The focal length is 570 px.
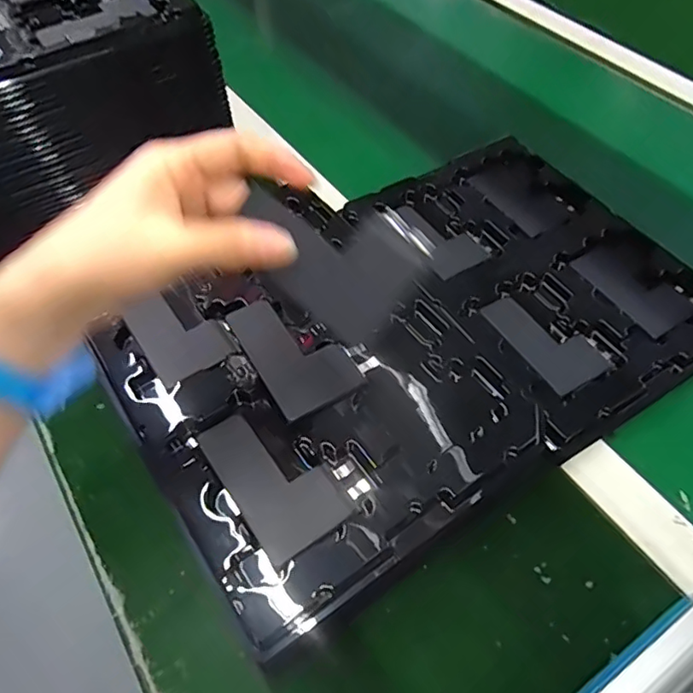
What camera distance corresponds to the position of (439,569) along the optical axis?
1.198 ft

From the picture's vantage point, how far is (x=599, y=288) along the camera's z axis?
46.7 centimetres

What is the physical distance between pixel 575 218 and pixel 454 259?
12.6 cm

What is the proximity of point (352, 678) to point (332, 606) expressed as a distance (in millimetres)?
71

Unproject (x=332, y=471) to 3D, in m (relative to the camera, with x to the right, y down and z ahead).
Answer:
(-0.008, 0.074, 0.336)

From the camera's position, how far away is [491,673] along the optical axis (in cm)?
32.7

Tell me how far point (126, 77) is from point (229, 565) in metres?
0.41

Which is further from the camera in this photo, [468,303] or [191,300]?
[468,303]

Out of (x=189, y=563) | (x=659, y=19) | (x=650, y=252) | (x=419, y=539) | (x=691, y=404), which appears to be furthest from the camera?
(x=659, y=19)

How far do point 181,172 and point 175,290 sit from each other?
14.9 cm

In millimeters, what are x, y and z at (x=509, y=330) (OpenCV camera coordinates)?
(128, -12, 447)

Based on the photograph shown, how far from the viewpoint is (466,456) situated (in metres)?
0.33

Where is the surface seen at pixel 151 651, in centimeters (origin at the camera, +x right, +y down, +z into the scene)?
(-11.9, 18.6, 34.6)

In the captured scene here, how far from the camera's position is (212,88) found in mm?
521

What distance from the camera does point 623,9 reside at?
0.85m

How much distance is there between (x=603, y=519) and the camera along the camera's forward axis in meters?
0.38

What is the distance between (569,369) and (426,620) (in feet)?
0.68

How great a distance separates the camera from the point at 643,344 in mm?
432

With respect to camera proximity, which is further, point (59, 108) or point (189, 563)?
point (59, 108)

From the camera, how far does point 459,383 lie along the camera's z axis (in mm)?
376

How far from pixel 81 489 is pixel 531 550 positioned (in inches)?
12.43

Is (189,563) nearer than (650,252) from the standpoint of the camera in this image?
Yes

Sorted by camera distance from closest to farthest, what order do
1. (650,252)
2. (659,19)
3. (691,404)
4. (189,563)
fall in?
(189,563)
(691,404)
(650,252)
(659,19)
